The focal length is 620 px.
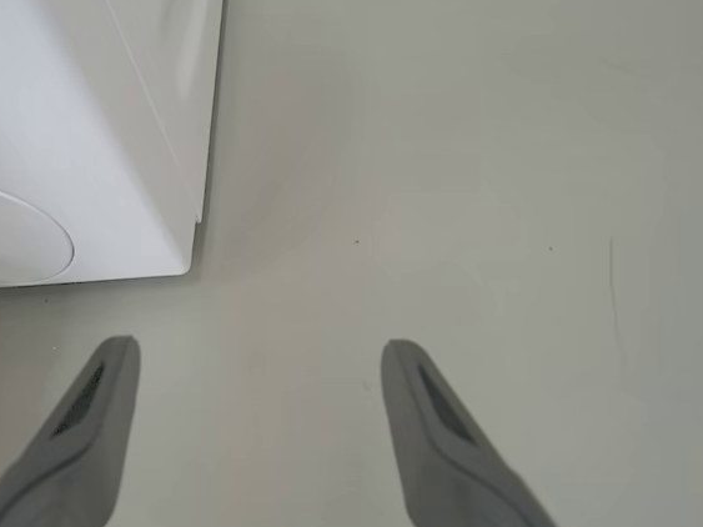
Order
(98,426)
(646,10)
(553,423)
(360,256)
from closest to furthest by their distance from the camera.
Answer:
1. (98,426)
2. (553,423)
3. (360,256)
4. (646,10)

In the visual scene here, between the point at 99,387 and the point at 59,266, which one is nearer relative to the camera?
the point at 99,387

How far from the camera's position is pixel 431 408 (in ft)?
0.30

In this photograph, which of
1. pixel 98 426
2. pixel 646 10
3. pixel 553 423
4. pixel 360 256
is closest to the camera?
pixel 98 426

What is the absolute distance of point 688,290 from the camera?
13.93 inches

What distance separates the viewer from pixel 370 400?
0.33m

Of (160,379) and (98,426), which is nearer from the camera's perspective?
(98,426)

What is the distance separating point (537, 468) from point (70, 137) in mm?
259

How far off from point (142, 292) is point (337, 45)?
235 mm

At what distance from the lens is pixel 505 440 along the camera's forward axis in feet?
1.05

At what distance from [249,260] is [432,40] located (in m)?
0.21

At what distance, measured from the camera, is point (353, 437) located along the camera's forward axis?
32.3cm

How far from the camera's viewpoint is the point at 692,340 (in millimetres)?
341

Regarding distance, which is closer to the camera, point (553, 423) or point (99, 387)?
point (99, 387)

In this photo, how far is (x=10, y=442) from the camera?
0.33 meters

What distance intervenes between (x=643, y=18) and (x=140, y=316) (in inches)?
15.29

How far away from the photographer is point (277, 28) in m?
0.48

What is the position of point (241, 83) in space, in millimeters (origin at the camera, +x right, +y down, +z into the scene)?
(-81, -133, 450)

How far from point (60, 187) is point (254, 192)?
15.2cm

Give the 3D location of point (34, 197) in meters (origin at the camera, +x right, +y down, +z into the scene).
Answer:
(-0.147, -0.031, 0.269)

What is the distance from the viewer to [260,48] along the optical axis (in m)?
0.47

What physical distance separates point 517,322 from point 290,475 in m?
0.14

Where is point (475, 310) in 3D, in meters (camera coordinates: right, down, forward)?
(0.064, 0.025, 0.354)
